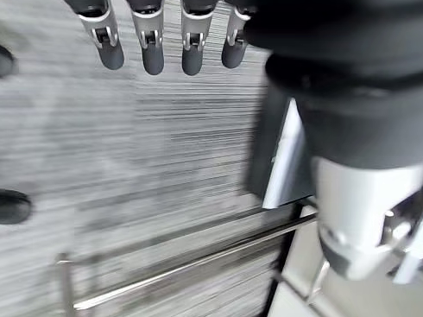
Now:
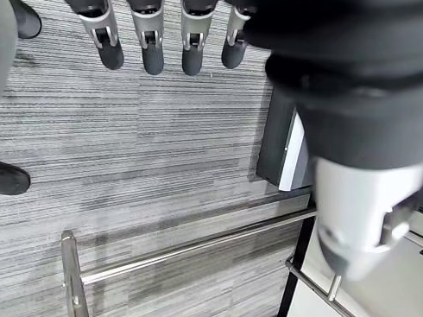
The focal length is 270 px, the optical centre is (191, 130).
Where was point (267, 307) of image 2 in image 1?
[250, 307]
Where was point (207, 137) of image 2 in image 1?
[198, 159]
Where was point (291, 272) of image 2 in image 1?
[273, 276]
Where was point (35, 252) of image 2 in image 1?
[31, 275]
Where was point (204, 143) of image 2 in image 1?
[194, 165]
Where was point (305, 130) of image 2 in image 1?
on the gripper
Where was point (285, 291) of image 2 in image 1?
[267, 293]
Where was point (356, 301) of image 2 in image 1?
[333, 303]
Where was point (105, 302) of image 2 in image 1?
[98, 315]
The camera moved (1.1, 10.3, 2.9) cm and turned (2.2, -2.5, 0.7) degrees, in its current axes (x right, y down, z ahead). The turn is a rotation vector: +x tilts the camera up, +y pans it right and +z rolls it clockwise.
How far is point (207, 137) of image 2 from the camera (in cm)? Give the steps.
Same point in image 1: (198, 159)
Lens distortion: small
With the camera's turn undone = (198, 159) rotated by (-2.2, 2.5, -0.7) degrees = (210, 169)
Parallax in y = 169 - 137 = 32 px
Pixels from centre = 169 - 130 = 39 px
Depth = (focal length × move down - pixels from centre × move ahead) / parallax = (270 × 10.3 - 39 × 2.9) / 32 = (2781 - 113.1) / 32 = 2667.9 / 32 = 83.4 cm
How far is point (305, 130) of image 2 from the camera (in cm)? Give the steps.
Same point in image 1: it moves with the camera, so can't triangulate
Estimated depth ≈ 6.6 cm
